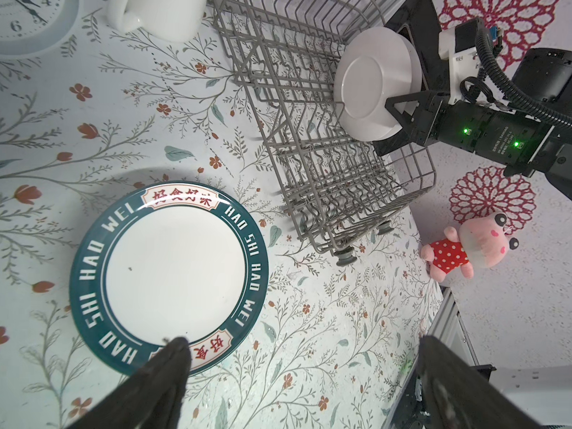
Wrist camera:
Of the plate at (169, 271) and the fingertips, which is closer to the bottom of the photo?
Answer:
The fingertips.
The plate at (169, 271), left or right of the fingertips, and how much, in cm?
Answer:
Left by 14.5 cm.
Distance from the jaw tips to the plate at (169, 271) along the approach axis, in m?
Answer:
0.131 m.
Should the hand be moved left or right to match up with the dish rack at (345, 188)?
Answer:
Right.
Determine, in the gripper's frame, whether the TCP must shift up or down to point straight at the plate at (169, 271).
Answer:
Down.
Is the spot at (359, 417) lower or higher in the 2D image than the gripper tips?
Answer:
Lower.
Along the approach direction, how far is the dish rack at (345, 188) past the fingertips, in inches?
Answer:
14.4 in.
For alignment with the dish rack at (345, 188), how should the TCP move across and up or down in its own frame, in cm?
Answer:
Right by 6.4 cm and down by 8.0 cm.
